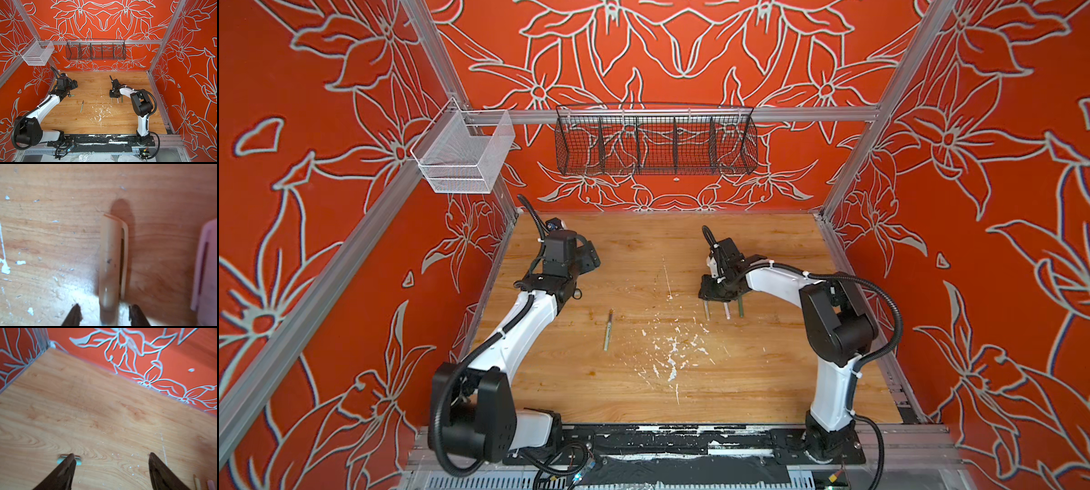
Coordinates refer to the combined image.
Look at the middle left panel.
Input: From where this photo was taken, how far away is the spot at column 174, row 220 (inches)? Digits only.
Output: 3.3
Input: Report the depth value at the capped tan pen @ column 109, row 280. In inches, please. Digits only.
Output: 3.7
Input: In this picture, how far from the camera is the spot at column 205, row 195 (inches)? Digits only.
Output: 3.0
Input: Depth to the spot at column 153, row 281, please. In inches, please. Digits only.
Output: 3.8
Input: How far off is the capped tan pen @ column 109, row 280 from the spot at column 205, row 195 (inches)? Digits only.
Output: 2.8
Input: Which sits in front relative to the camera, the spot at column 74, row 215 or the spot at column 37, row 300?
Output: spot at column 74, row 215
Input: How much distance separates the camera from the spot at column 116, row 242 (inches)? Digits only.
Output: 3.4
